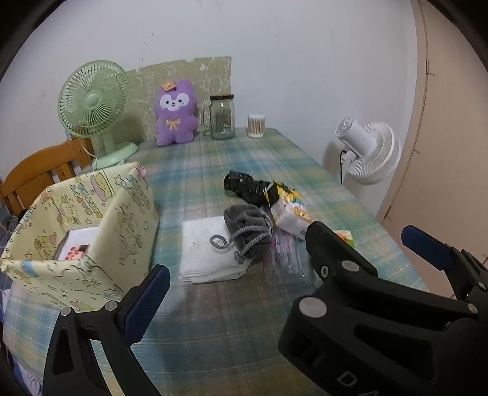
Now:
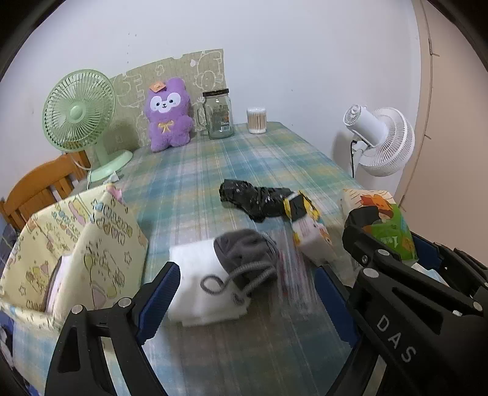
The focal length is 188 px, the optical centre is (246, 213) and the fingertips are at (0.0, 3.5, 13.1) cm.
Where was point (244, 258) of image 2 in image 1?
[247, 222]
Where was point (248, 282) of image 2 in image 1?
[248, 242]
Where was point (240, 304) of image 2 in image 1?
[240, 262]
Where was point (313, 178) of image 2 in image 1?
[303, 178]
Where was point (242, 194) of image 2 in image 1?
[245, 183]
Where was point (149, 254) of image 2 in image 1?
[160, 229]
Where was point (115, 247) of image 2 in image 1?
[138, 214]
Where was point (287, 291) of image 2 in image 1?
[278, 258]
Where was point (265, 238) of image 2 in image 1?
[263, 215]
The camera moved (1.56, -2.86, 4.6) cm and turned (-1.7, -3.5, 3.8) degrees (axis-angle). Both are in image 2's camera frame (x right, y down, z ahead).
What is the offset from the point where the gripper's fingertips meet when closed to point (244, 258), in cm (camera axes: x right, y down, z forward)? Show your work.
Match in image 1: (247, 222)
Lens distortion: small
Without the rotation = (247, 222) rotated by (1.7, 3.5, -3.8) degrees = (259, 216)
Parallax in y = 216 - 258 = -42 px
Pixels from centre = 216 - 213 = 3 px
Depth = (focal length × move down - pixels from centre × move ahead) / parallax = (188 × (-2.86) - 3 × 4.6) / (-42) = (-537.68 - 13.8) / (-42) = -551.48 / (-42) = 13.1 cm
Right of the camera = (x - centre x) × depth / focal length = (244 - 246) × 13.1 / 188 = -0.1 cm
Down from the camera = (y - centre y) × depth / focal length = (258 - 213) × 13.1 / 188 = 3.1 cm
From the fingertips = (right, down, depth) - fingertips = (-0.1, 3.1, 13.1) - (0.0, 3.5, 13.1) = (-0.1, -0.4, 0.0) cm
Would closing now pinch that exact spot? yes
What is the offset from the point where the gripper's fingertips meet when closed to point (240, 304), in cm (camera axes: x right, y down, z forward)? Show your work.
Match in image 1: (240, 262)
Lens distortion: too large to triangulate
Depth by eye ≈ 13.9 cm
Right of the camera ≈ -0.5 cm
Down from the camera ≈ 7.4 cm
From the fingertips = (right, down, depth) - fingertips = (-0.5, 7.4, 13.9) - (0.0, 3.5, 13.1) = (-0.5, 3.9, 0.8) cm
Would closing now pinch that exact spot? no
